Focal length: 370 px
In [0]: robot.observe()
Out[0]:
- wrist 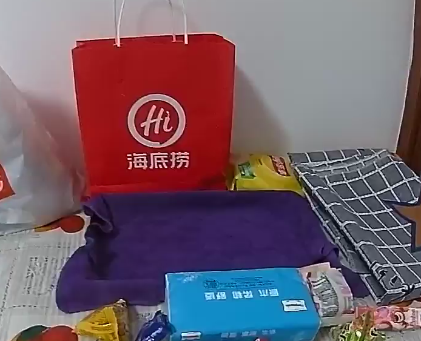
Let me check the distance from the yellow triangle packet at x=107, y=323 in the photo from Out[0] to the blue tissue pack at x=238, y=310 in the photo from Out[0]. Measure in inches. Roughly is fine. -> Around 5 in.
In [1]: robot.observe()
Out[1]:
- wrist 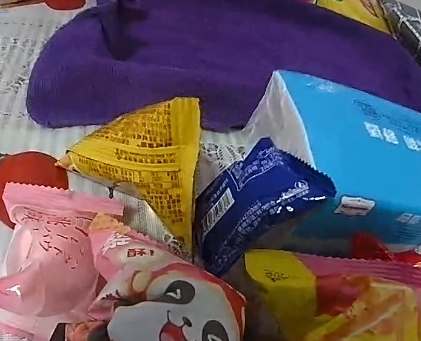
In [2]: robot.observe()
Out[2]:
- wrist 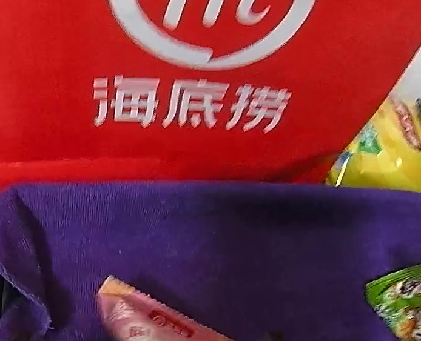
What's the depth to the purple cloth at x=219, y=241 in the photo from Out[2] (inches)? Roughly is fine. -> Somewhere near 9 in.
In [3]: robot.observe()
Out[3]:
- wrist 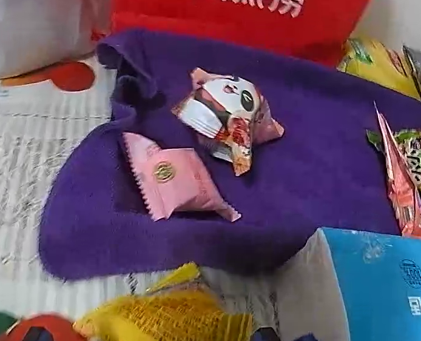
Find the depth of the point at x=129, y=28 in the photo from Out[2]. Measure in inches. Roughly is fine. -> It's roughly 5 in from the lens.
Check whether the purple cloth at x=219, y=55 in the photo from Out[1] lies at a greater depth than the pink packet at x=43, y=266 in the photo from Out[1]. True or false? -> true
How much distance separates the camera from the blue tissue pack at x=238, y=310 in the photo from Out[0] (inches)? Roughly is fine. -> Around 14 in.
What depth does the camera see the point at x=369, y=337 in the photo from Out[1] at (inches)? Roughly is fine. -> I'd estimate 4 in.
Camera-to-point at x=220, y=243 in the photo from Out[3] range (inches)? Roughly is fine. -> Around 7 in.
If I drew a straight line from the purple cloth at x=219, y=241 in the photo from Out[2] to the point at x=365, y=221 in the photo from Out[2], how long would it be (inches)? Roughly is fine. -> Just about 4 in.
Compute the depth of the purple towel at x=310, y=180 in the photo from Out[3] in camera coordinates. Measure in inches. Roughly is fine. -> It's roughly 11 in from the lens.
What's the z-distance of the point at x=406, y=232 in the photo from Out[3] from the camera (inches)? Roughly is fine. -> About 10 in from the camera.
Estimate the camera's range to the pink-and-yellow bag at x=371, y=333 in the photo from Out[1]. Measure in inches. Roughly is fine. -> Depth: 4 in.
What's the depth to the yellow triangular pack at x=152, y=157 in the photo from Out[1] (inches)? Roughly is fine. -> 5 in.
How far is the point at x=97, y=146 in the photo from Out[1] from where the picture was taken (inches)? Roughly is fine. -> I'd say 6 in.
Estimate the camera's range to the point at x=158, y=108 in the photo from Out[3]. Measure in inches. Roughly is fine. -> 11 in, roughly.
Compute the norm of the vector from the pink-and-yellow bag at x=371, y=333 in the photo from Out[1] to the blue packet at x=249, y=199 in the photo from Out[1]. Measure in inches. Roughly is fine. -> It comes to 3 in.
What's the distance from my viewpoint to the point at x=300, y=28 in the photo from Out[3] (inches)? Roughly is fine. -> 13 in.
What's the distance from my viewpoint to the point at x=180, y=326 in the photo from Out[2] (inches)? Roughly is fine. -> Close to 6 in.
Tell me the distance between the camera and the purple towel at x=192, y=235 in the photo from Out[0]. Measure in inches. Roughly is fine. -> 21 in from the camera.
